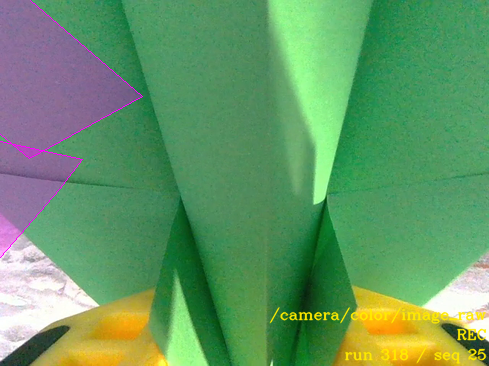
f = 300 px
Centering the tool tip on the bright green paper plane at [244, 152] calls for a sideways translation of 0.002 m left.
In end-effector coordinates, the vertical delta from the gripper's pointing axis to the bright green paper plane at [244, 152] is 0.051 m up.
